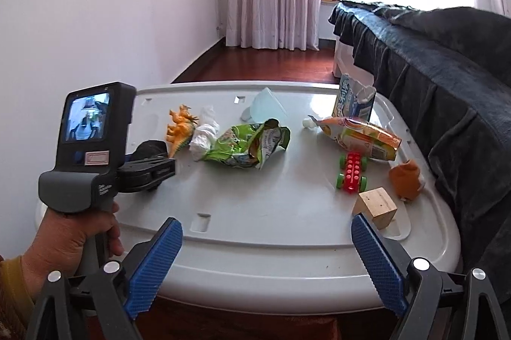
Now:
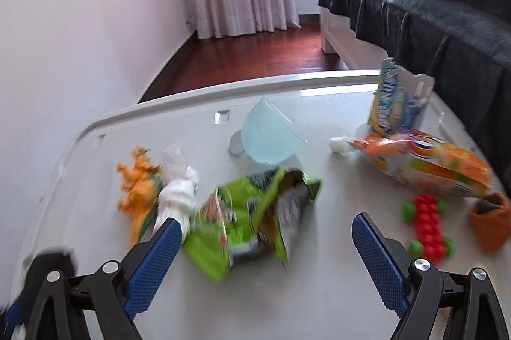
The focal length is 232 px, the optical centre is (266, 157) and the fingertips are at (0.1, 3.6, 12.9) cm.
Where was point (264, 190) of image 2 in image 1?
[257, 129]
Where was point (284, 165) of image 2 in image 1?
[269, 118]
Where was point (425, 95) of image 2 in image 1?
[366, 97]
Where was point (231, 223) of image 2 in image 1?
[236, 143]
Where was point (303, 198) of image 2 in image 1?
[277, 138]
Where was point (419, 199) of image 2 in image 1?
[349, 154]
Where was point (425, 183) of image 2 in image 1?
[355, 145]
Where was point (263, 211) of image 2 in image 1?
[254, 137]
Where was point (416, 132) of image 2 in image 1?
[356, 117]
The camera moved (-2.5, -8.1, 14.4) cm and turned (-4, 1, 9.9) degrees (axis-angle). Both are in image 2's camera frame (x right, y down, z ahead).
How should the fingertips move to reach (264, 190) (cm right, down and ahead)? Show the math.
Same point in image 1: (257, 129)
Lens distortion: small
Without the rotation = (257, 129) rotated by (4, -1, -9.9) degrees = (247, 115)
Disparity in y = 115 − 190 = -75 px
Pixels from centre = 115 − 157 = -42 px
Depth = (focal length × move down − pixels from centre × move ahead) / disparity = (232 × (-8.1) − (-42) × 14.4) / (-75) = (-1879.2 − (-604.8)) / (-75) = -1274.4 / (-75) = 17.0 cm
Right of the camera = (x − centre x) × depth / focal length = (264 − 266) × 17.0 / 232 = -0.1 cm
Down from the camera = (y − centre y) × depth / focal length = (190 − 157) × 17.0 / 232 = 2.4 cm
From the fingertips = (right, down, depth) − fingertips = (-0.1, 2.4, 17.0) − (0.1, 3.6, 12.9) = (-0.2, -1.2, 4.1) cm
Between the fingers? no
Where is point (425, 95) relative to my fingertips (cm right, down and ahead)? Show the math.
Same point in image 1: (366, 97)
Lens distortion: too large to triangulate
Estimated depth ≈ 18.5 cm
Right of the camera ≈ 15.7 cm
Down from the camera ≈ -6.1 cm
From the fingertips = (right, down, depth) − fingertips = (15.7, -6.1, 18.5) − (0.1, 3.6, 12.9) = (15.6, -9.7, 5.6) cm
Between the fingers? no
